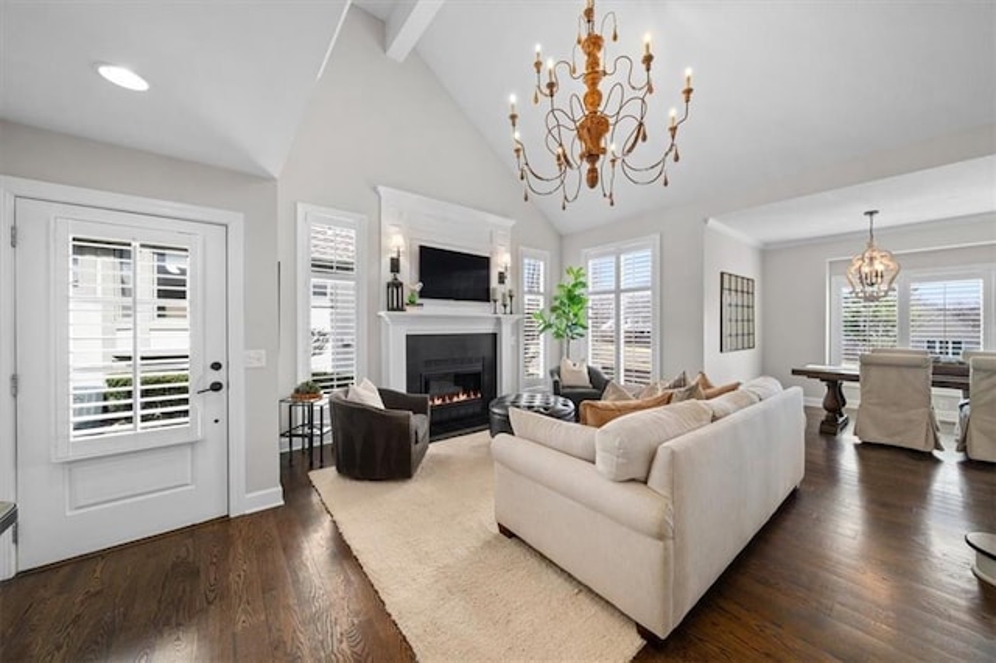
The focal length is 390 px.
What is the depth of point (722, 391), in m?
2.727
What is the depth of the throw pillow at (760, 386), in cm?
274.8
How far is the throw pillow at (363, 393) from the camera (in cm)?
348.4
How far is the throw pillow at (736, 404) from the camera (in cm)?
233.3
